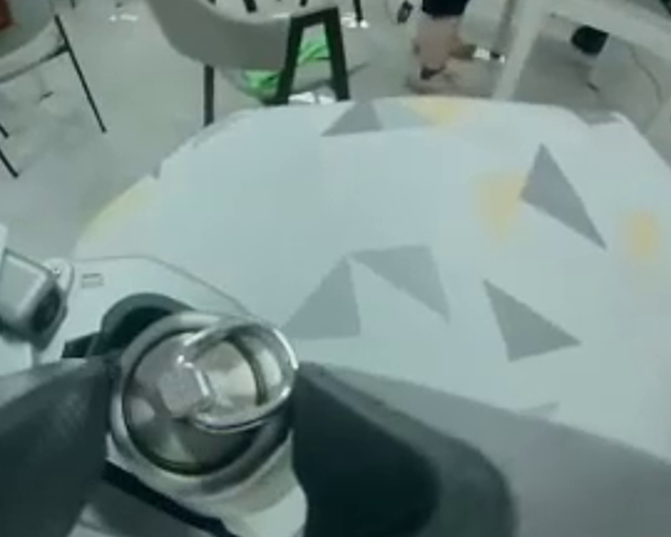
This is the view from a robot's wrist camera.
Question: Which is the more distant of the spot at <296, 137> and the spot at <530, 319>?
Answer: spot at <296, 137>

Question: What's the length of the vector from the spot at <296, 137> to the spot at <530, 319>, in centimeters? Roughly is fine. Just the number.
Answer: 24

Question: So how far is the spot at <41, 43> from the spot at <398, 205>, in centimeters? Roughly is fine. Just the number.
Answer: 137

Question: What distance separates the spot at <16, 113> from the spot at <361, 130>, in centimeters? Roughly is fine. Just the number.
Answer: 185

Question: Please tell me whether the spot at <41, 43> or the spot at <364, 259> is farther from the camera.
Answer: spot at <41, 43>

